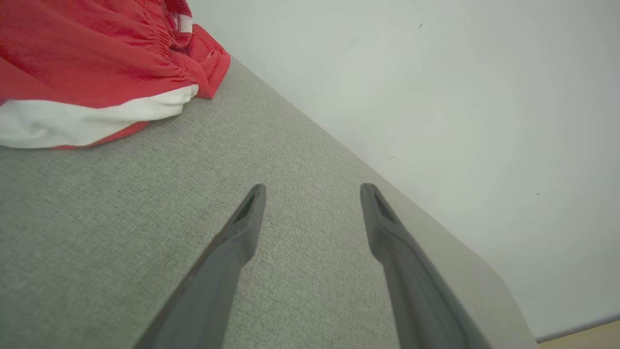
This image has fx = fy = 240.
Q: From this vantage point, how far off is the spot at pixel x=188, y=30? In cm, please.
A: 28.2 cm.
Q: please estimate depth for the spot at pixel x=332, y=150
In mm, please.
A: 392 mm.
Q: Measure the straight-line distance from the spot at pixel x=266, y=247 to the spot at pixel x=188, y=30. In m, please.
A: 0.281 m.
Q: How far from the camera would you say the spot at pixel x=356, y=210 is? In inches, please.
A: 12.3 in.
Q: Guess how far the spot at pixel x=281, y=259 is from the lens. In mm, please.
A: 198 mm.
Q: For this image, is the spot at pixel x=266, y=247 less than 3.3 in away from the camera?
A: No.
